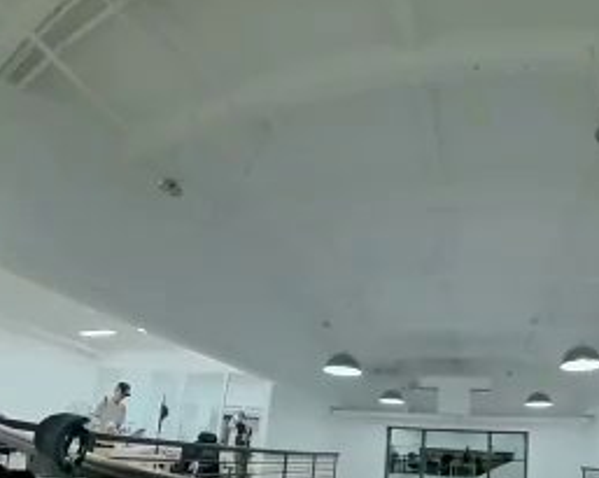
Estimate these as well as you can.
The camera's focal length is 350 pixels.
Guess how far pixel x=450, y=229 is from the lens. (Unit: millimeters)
About 3415 millimeters from the camera.
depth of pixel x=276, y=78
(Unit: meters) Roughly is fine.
Maybe 2.67 meters.
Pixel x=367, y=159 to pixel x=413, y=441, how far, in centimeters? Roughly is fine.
They're about 569 centimeters apart.
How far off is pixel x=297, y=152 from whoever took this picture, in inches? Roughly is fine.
Maybe 125 inches.
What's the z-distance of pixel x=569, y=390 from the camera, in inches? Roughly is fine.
186 inches.
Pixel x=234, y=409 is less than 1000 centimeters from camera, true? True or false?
true
